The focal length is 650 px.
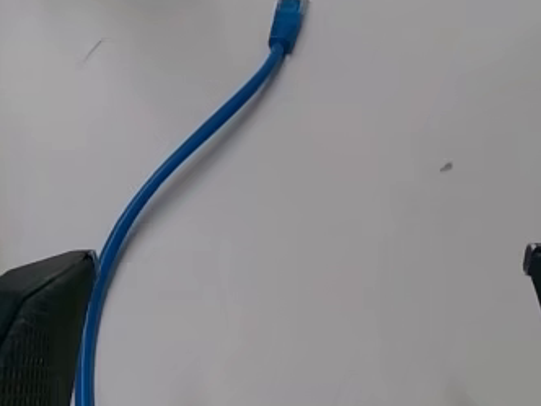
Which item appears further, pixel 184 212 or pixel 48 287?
pixel 184 212

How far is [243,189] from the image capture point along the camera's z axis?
8.99 inches

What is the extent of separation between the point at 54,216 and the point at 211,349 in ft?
0.240

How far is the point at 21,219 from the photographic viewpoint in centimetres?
21.9

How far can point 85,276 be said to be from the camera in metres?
0.097

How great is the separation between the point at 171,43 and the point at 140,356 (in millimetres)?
136

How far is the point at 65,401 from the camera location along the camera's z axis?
0.087m

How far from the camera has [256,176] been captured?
23.2 cm

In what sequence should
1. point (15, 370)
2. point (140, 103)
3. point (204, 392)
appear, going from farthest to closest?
point (140, 103), point (204, 392), point (15, 370)

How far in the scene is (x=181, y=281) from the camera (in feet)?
0.682

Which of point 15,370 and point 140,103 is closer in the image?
point 15,370

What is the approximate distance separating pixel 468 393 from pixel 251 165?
10.5 centimetres

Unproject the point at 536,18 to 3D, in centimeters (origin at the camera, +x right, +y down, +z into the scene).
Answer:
(11.8, -8.2, 29.0)

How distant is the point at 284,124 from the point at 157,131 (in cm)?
4.8

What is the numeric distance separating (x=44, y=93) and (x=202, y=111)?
0.064 meters

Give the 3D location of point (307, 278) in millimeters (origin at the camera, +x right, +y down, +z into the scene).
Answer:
(12, 25, 210)

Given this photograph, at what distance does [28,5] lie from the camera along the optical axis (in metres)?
0.281

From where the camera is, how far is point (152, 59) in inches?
10.37

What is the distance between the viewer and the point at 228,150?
238 millimetres

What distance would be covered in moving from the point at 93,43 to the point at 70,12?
0.024 metres

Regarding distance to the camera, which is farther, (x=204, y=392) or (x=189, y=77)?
(x=189, y=77)

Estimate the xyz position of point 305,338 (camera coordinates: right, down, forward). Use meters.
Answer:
(0.011, 0.042, 0.198)

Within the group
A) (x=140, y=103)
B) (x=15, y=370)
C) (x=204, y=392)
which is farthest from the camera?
(x=140, y=103)
